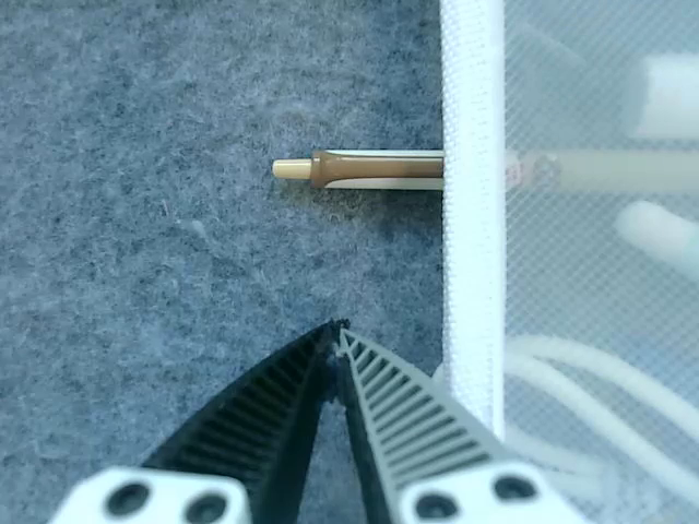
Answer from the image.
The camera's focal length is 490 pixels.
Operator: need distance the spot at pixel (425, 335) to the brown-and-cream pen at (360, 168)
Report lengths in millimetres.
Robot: approx. 65mm
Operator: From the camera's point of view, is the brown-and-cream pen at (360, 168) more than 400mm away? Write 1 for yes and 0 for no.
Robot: 0
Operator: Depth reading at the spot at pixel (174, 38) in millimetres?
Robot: approx. 193mm
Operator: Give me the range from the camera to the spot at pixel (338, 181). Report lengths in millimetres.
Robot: approx. 177mm
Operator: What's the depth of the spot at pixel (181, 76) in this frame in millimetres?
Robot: approx. 192mm
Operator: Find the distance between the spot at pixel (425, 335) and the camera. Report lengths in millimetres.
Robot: approx. 180mm
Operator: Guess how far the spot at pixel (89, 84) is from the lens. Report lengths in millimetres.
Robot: approx. 198mm
